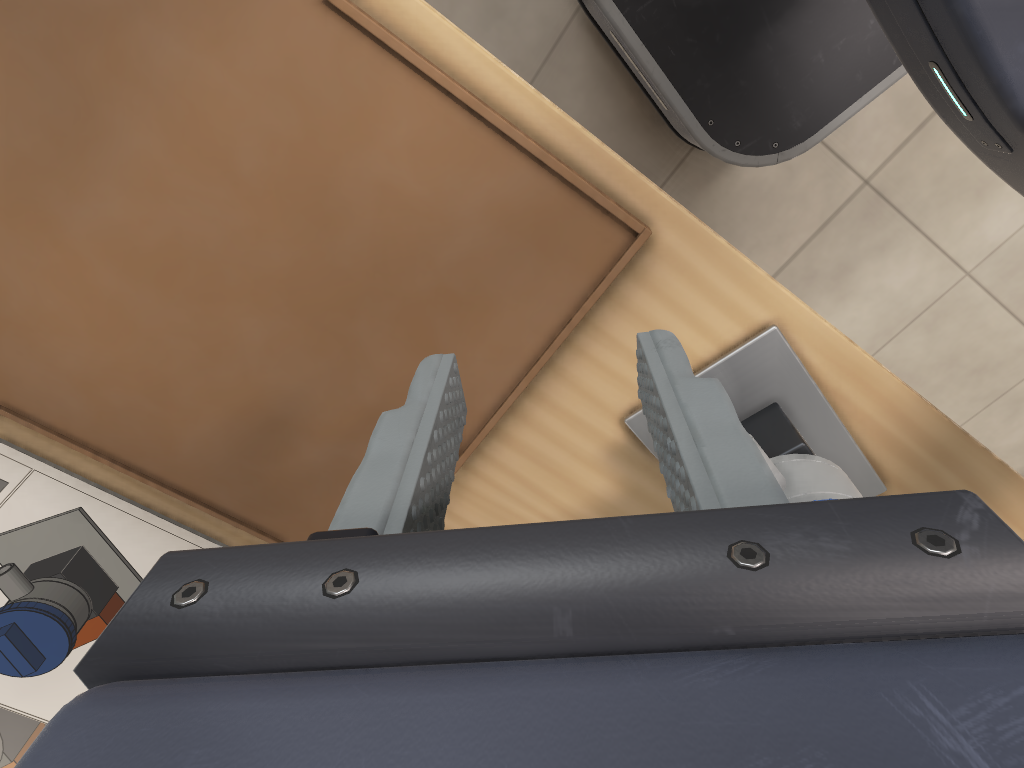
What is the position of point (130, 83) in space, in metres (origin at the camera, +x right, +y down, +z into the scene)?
(-0.194, -0.153, 0.289)

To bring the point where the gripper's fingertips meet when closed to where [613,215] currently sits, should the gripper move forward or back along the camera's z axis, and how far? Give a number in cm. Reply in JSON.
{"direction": "forward", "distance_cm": 14.6}

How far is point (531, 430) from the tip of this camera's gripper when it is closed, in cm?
23.0

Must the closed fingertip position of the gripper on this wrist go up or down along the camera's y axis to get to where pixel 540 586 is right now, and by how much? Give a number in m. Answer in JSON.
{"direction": "down", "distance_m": 0.027}

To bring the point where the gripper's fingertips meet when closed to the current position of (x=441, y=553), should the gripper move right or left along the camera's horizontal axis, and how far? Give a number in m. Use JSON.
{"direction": "left", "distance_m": 0.020}

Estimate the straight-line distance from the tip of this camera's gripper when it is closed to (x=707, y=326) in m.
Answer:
0.216

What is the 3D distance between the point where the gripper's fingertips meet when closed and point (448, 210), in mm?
181

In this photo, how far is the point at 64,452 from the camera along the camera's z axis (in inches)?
16.53

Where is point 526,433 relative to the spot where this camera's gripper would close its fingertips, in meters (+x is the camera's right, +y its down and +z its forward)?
(0.000, 0.037, 0.229)

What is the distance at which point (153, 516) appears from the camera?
439 millimetres

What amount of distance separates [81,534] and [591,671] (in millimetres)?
487

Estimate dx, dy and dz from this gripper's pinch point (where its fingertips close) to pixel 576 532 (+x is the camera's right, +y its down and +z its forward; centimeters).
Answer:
(-0.2, 2.3, -8.9)

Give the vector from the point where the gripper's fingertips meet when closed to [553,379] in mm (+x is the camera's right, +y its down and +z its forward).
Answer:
(17, 0, 207)

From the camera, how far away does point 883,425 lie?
37.6 centimetres

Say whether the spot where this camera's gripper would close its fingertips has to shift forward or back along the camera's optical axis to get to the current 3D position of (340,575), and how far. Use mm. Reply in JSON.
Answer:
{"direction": "back", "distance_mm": 90}

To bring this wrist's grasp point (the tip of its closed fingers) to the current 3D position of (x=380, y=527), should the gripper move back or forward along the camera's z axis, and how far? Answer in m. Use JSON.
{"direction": "back", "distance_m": 0.064}

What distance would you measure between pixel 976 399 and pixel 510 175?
1.436 meters

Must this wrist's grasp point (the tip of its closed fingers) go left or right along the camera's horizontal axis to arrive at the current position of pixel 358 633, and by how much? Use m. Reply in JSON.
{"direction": "left", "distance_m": 0.028}

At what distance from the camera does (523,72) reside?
39.54 inches

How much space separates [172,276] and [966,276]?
4.540 feet
